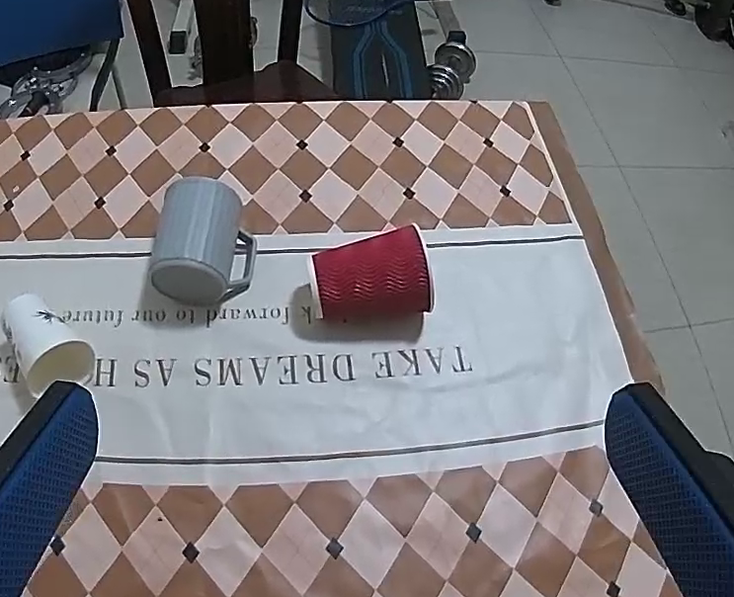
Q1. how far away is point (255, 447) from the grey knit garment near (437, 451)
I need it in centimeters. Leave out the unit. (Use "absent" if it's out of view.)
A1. absent

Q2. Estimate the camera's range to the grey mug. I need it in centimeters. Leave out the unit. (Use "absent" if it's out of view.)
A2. 54.9

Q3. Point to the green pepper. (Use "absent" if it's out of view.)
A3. absent

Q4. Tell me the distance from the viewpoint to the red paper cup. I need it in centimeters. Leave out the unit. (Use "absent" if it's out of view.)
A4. 55.5

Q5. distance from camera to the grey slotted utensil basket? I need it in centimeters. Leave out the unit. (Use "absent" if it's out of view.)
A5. absent

